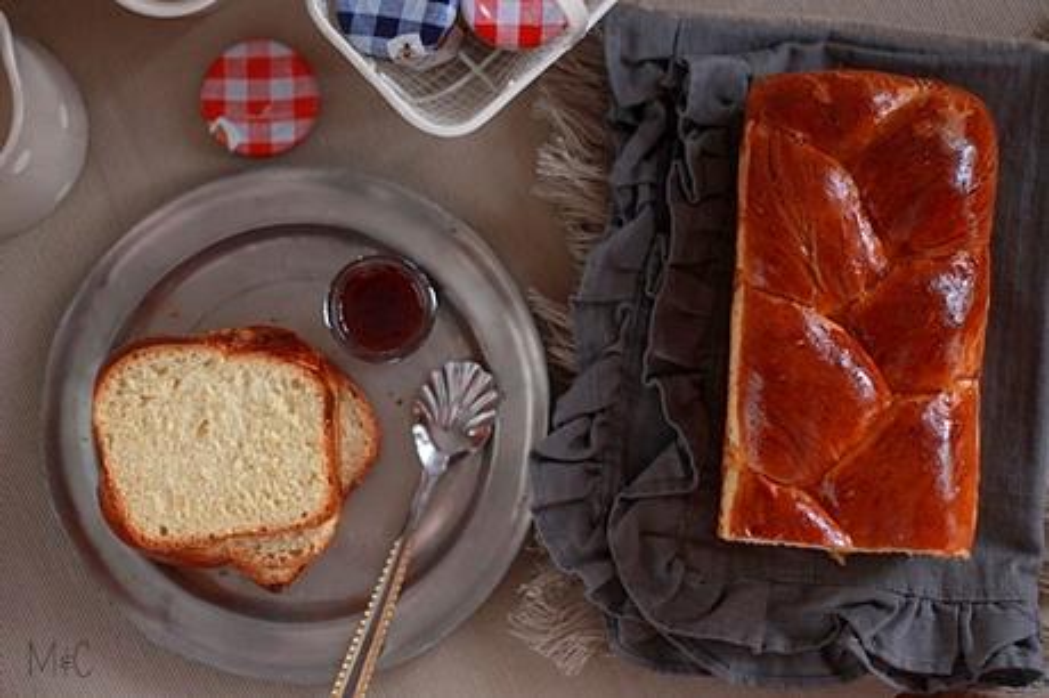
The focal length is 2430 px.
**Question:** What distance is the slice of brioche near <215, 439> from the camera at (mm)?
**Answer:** 966 mm

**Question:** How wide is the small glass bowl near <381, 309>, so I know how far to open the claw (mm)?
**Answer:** 45 mm

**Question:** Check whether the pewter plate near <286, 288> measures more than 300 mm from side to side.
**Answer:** nope

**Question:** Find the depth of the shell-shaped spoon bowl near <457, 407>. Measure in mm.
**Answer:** 972 mm

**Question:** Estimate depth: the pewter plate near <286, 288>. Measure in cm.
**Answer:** 98.8 cm

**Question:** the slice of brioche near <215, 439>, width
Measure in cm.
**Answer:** 9.5 cm

